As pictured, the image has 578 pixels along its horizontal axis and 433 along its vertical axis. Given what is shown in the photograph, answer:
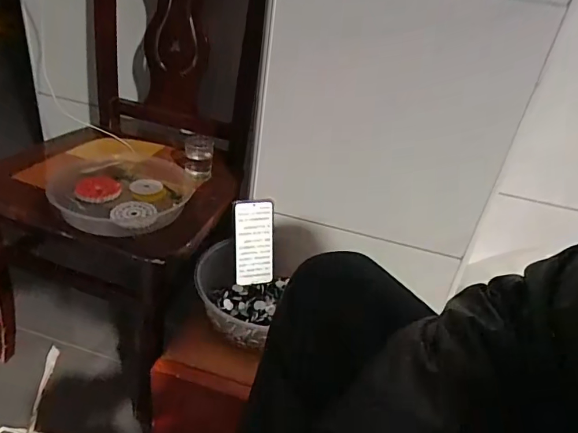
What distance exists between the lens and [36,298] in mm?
1007

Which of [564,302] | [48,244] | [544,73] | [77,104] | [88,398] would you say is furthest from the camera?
[77,104]

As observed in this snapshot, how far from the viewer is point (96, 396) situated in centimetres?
87.2

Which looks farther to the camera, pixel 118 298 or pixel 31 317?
pixel 31 317

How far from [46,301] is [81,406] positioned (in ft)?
0.905

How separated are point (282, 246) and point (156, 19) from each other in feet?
1.532

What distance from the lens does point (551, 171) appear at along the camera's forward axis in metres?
0.931

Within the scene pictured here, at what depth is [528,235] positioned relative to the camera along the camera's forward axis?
120.2cm

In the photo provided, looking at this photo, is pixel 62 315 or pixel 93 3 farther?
pixel 62 315

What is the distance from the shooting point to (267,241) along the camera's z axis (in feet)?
2.726

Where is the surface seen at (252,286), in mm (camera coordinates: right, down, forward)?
(-67, 127, 828)

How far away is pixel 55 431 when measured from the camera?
834mm

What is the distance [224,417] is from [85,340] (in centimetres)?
51.1

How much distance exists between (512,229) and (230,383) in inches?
33.73

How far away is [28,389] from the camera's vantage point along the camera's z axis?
891 mm

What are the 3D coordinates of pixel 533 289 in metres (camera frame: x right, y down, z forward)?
(0.189, 0.057, 0.361)

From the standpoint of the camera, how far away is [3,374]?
35.83 inches

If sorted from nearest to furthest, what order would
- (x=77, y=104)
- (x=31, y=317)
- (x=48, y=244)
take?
1. (x=48, y=244)
2. (x=31, y=317)
3. (x=77, y=104)

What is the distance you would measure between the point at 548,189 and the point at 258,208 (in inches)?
24.28

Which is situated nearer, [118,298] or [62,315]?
[118,298]

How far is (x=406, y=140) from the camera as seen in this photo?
0.811 m

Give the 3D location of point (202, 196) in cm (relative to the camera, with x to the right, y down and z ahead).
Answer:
(-15.4, -3.6, 80.1)

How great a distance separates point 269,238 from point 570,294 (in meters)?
0.549
